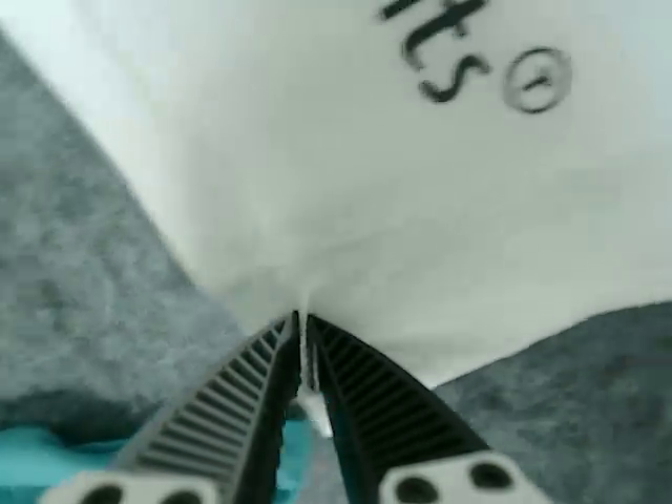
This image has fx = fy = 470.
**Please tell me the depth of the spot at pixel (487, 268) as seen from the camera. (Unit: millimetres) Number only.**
120

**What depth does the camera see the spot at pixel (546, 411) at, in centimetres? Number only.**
13.5

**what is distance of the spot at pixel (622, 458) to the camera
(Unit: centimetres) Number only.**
14.0

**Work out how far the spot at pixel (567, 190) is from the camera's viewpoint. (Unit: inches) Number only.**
4.4

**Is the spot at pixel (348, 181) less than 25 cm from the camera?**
Yes.

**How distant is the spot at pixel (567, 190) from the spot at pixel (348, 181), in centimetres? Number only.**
5.2

